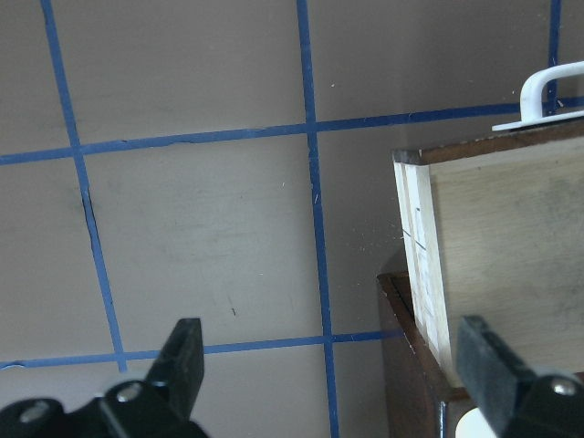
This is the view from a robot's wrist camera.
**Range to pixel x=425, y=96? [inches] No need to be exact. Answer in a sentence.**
From the lens, pixel x=425, y=96 is about 16 inches away.

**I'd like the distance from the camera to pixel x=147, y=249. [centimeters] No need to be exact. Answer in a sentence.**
From the lens, pixel x=147, y=249 is about 45 centimeters away.

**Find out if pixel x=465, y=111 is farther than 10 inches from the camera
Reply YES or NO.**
YES.

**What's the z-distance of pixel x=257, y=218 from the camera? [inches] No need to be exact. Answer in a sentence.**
The depth of pixel x=257, y=218 is 17 inches.

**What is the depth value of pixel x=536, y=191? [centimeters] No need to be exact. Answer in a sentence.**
The camera sees pixel x=536, y=191 at a depth of 32 centimeters.

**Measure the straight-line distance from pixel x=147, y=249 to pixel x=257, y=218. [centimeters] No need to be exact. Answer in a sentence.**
A straight line from pixel x=147, y=249 to pixel x=257, y=218 would be 12 centimeters long.

